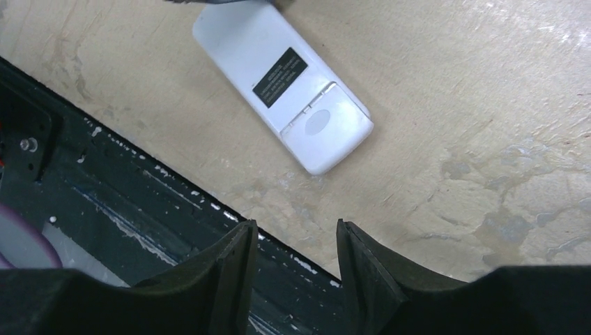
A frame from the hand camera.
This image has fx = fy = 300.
The surface at (142, 134) and the surface at (433, 197) sit about twenty-three centimetres from each other.
Looking at the surface at (389, 208) and the surface at (142, 134), the camera sits closer to the surface at (389, 208).
From where the picture was taken, the surface at (163, 136) is about twenty-four centimetres away.
The surface at (233, 144) is at a depth of twenty-three centimetres.
The camera depth at the surface at (181, 198) is twenty-four centimetres.
In camera coordinates, the surface at (231, 88) has a depth of twenty-two centimetres.
The camera depth at the surface at (433, 197) is nineteen centimetres.
